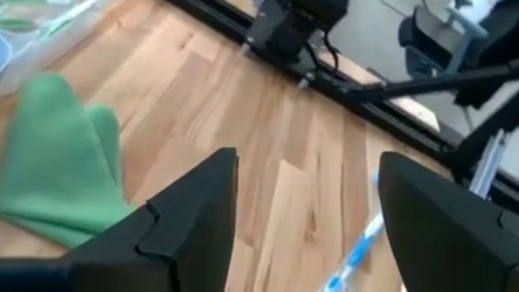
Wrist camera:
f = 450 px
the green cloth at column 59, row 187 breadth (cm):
10.0
